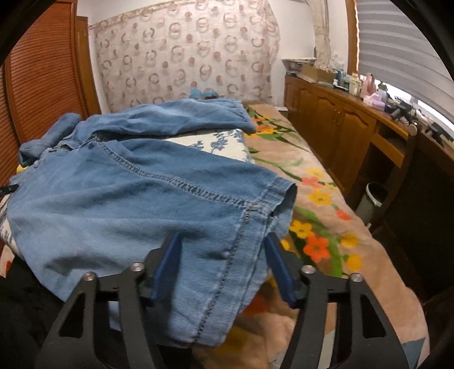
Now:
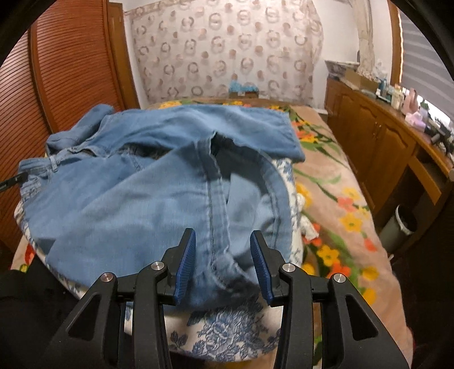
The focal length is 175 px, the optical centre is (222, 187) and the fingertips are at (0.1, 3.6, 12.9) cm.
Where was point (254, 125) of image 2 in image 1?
[208, 107]
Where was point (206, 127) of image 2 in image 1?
[165, 115]
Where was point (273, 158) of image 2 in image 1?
[225, 129]
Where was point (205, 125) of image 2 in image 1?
[165, 114]
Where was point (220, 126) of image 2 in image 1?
[178, 113]
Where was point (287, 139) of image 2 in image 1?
[237, 116]
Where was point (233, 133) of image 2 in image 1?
[189, 116]
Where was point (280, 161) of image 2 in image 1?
[231, 130]
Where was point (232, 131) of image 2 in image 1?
[188, 115]
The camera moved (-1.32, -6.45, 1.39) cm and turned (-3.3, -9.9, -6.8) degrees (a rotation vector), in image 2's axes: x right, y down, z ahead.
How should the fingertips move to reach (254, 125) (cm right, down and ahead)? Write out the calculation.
Match in image 1: (208, 107)
Lens distortion: too large to triangulate
Estimated depth ≈ 30.1 cm
Right of the camera ≈ 5.9 cm
Down from the camera ≈ -11.4 cm
Offset = (right, down, depth) - fingertips = (5.9, -11.4, 30.1) - (0.1, 3.6, 12.9) = (5.8, -15.0, 17.2) cm
Between the fingers? no
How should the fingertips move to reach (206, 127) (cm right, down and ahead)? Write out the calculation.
Match in image 1: (165, 115)
Lens distortion: too large to triangulate
Estimated depth ≈ 29.8 cm
Right of the camera ≈ -2.8 cm
Down from the camera ≈ -10.8 cm
Offset = (right, down, depth) - fingertips = (-2.8, -10.8, 29.8) - (0.1, 3.6, 12.9) = (-2.9, -14.4, 16.9) cm
Between the fingers? no
